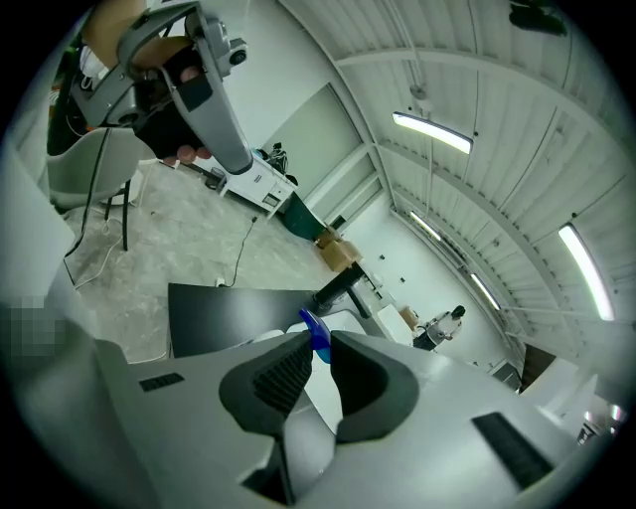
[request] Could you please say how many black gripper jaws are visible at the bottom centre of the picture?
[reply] There are two black gripper jaws.
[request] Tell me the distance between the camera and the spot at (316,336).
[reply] 0.11 m
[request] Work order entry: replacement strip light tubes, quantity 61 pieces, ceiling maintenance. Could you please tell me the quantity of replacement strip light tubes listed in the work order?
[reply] The work order lists 61 pieces.
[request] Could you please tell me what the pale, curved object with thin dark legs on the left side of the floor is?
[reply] It is a chair.
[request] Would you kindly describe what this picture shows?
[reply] A fisheye view shows a gripper with two black jaws at a small blue object, in a bright workshop-like room with a concrete floor, a chair, a white desk, cardboard boxes and a ribbed white ceiling with strip lights.
